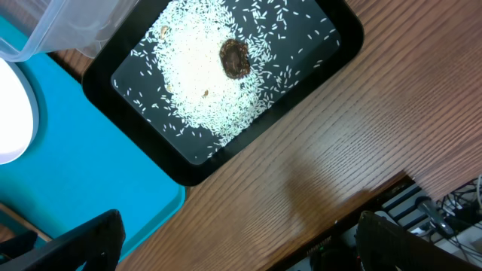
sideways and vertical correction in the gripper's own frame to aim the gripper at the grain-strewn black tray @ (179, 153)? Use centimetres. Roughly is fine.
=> Move 8 centimetres to the left and 10 centimetres down.
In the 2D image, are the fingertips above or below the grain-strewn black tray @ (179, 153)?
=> In the 2D image, the fingertips are below the grain-strewn black tray @ (179, 153).
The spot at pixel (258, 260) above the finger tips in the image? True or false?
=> False.
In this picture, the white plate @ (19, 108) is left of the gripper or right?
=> Left, as far as I can tell.
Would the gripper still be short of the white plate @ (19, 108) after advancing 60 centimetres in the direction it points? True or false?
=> False.
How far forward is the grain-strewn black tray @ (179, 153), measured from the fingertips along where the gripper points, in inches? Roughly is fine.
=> 9 inches in the pointing direction.
